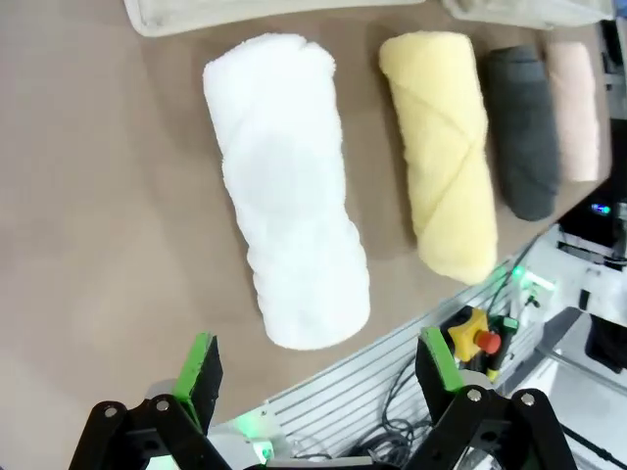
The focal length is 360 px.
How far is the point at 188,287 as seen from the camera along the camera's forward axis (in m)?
0.26

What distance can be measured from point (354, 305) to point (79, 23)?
289mm

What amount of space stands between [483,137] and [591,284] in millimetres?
586

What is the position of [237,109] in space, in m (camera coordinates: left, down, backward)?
(0.043, -0.075, -0.191)

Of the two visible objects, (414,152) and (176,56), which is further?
(414,152)

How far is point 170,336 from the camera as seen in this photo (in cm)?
26.3

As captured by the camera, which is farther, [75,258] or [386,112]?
[386,112]

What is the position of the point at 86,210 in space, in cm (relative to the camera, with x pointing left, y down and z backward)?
(15.8, -2.1, -21.3)

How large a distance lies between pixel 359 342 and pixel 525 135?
28.9 centimetres

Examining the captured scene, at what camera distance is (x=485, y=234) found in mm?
293

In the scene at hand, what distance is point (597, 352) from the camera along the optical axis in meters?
1.81

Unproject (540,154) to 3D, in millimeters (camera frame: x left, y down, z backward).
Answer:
(-254, -96, -333)

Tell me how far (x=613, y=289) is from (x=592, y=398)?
203.0 cm

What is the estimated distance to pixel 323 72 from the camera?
19.6 cm

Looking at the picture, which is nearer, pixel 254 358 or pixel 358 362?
pixel 254 358

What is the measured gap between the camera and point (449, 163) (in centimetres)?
26.9

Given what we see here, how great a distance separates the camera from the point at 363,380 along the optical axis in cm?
57.6

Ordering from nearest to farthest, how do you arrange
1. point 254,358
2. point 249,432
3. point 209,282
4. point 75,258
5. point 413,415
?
point 75,258
point 209,282
point 254,358
point 249,432
point 413,415

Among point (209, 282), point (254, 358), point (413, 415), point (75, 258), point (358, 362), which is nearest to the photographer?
point (75, 258)

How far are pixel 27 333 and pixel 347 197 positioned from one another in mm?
293

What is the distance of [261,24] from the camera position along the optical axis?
23.8 cm

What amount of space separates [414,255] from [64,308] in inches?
12.93

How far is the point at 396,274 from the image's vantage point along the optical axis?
1.164 ft
